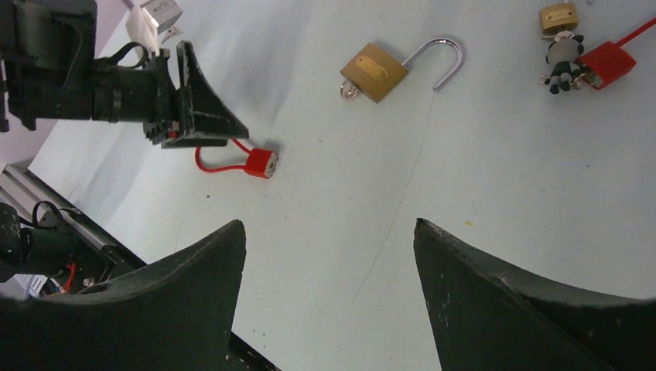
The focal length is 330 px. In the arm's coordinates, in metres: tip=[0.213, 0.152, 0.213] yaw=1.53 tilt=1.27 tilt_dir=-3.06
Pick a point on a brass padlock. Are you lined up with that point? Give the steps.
Brass padlock: pixel (372, 73)
Going straight down, the gripper lands at: (406, 272)
Error right in the picture ~ -0.016 m
Error up in the picture ~ 0.225 m
Picture right, in the arm's axes = (cos(yaw), sin(yaw)) = (cos(1.53), sin(1.53)) = (0.041, 0.999)
Picture up, in the arm's axes = (-sin(yaw), cos(yaw)) = (-0.999, 0.041)
Move = error right * picture right + error up * picture up = -0.016 * (0.041, 0.999) + 0.225 * (-0.999, 0.041) = (-0.225, -0.007) m
New position = tip + move = (0.213, 0.152) + (-0.225, -0.007) = (-0.012, 0.145) m
Length of the move = sqrt((-0.225)**2 + (-0.007)**2) = 0.225 m
Lined up (within 0.02 m)? 0.225 >= 0.02, so no
